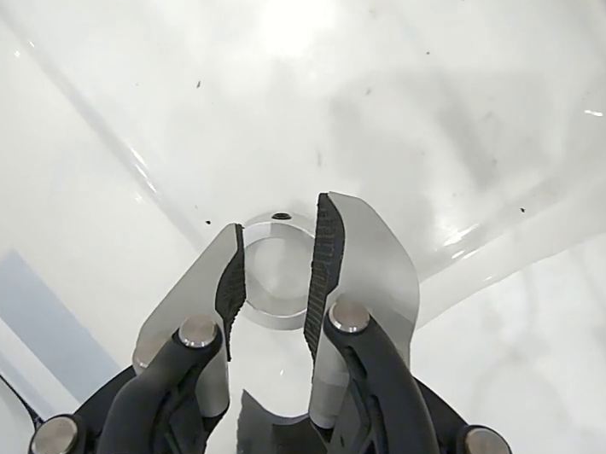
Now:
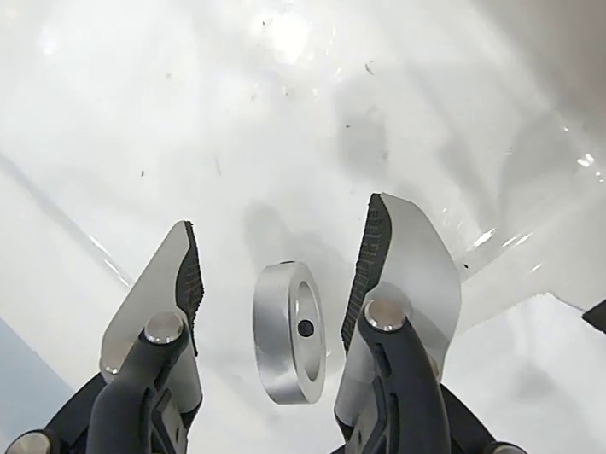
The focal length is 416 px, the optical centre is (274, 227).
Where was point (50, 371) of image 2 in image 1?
[74, 321]
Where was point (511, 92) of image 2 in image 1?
[591, 36]
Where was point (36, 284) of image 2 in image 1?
[66, 222]
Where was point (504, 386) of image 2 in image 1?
[545, 330]
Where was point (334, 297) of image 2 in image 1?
hidden
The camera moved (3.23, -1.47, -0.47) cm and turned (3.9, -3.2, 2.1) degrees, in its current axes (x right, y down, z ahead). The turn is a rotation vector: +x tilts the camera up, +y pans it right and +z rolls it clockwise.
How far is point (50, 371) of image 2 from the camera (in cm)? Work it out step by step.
Same point in image 1: (74, 321)
Lens distortion: small
Without the rotation = (74, 321) rotated by (-3.9, 3.2, -2.1) degrees = (103, 355)
Shift in x = 103 - 50 = 53 px
Pixels from centre = 103 - 274 = -171 px
Depth = (focal length * move right - pixels from centre * move ahead) / shift = (416 * 3.23 - (-171) * (-0.47)) / 53 = (1343.68 - 80.37) / 53 = 1263.31 / 53 = 23.8 cm
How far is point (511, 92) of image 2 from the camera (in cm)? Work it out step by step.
Same point in image 1: (591, 36)
Lens distortion: too large to triangulate
Estimated depth ~ 12.9 cm
